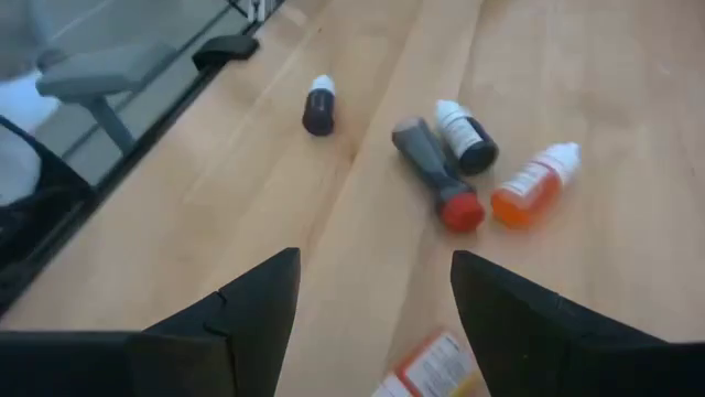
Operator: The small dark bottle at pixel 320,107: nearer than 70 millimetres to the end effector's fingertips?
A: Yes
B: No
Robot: B
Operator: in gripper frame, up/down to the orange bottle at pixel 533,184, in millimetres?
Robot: 10 millimetres up
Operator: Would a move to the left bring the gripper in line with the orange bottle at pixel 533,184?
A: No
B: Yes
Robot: A
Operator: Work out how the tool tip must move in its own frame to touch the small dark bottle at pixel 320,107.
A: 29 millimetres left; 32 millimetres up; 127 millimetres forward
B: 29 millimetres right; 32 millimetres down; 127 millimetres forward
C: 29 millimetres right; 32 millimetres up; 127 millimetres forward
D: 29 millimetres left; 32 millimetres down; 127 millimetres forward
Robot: A
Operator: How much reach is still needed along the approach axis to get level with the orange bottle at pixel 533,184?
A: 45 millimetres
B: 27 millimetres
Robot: A
